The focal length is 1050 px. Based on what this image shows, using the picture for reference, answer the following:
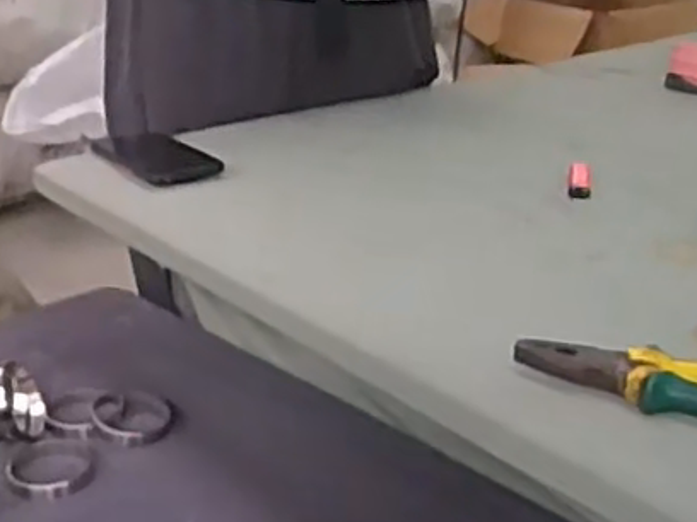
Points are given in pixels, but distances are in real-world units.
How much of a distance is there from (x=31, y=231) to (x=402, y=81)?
1539 millimetres

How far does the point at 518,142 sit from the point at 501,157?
0.059 m

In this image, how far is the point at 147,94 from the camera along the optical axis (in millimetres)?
1135

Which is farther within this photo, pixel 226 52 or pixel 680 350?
pixel 226 52

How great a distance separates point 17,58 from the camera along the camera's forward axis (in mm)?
2549

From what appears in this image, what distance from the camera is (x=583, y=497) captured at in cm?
55.1

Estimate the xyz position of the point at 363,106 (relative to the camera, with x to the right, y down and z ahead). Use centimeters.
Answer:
(1.6, -17.4, 120.3)

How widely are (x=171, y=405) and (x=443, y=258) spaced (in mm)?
300

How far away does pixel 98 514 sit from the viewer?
817 mm

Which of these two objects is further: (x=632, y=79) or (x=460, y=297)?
(x=632, y=79)

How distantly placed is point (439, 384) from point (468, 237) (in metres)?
0.227

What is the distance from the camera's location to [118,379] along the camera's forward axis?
99.9 centimetres

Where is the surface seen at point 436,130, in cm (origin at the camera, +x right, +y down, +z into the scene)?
(9.4, -13.9, 113.6)

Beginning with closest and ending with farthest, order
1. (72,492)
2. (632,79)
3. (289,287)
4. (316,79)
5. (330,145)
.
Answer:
(289,287) < (72,492) < (330,145) < (316,79) < (632,79)

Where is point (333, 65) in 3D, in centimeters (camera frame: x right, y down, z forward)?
(-1.6, -21.0, 114.9)

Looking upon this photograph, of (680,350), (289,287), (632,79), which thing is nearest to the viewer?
(680,350)

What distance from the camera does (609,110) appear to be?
1239 mm

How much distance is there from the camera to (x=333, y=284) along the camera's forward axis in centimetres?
76.3

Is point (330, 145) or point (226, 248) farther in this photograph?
point (330, 145)

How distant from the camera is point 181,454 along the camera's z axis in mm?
879

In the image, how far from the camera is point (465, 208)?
895 millimetres

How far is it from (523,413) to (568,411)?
25 millimetres

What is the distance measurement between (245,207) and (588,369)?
0.380 meters
